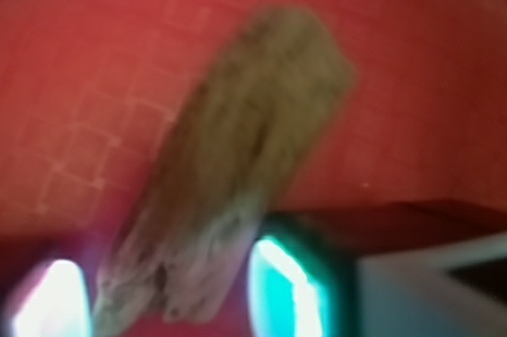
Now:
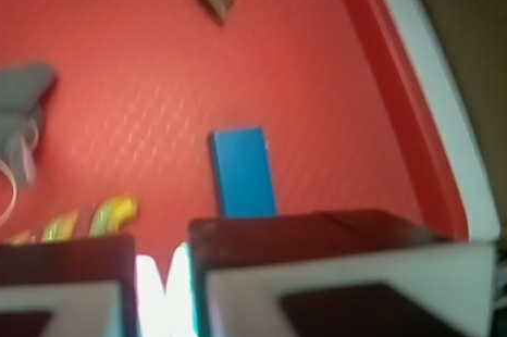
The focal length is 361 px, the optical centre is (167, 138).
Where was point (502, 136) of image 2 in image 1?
out of view
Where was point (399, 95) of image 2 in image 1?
out of view
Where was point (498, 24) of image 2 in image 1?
out of view
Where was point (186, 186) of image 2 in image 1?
out of view
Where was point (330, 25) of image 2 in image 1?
out of view
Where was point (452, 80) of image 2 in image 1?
out of view
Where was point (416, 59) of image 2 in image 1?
out of view
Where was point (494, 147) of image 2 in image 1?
out of view
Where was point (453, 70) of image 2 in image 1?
out of view
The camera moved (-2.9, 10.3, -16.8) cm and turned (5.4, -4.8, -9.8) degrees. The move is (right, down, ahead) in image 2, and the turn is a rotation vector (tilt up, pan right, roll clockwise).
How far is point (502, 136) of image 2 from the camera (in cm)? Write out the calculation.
In image 1: out of view, so can't triangulate
Estimated depth ~ 20.9 cm
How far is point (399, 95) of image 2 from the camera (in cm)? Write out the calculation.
In image 1: out of view, so can't triangulate
Estimated depth ~ 21.4 cm
